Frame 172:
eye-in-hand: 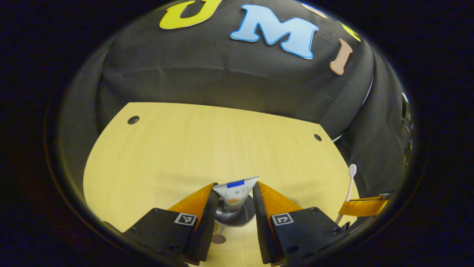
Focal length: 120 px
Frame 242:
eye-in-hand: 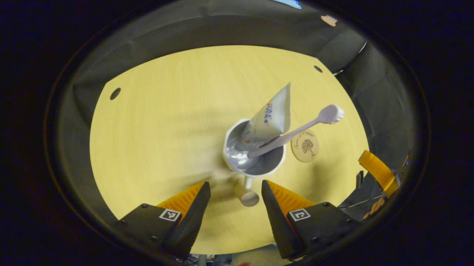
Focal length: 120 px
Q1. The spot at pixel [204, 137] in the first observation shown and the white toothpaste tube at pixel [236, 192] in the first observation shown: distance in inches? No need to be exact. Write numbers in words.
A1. twelve inches

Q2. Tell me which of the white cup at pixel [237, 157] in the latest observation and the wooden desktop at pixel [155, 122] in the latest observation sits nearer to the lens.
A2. the white cup

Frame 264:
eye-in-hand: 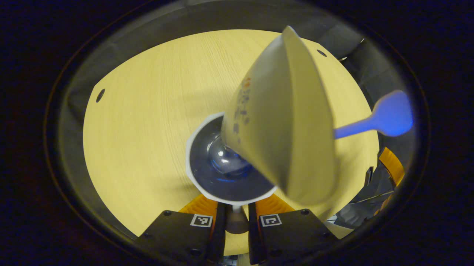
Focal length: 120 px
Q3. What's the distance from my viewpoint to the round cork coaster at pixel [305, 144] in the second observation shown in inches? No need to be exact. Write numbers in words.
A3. eleven inches

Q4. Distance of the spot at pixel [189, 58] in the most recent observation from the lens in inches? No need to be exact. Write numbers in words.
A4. nine inches

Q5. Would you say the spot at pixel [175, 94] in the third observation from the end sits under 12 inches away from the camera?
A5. no

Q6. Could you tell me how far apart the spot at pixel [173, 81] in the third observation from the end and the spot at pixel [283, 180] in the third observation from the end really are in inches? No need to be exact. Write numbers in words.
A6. twenty-five inches

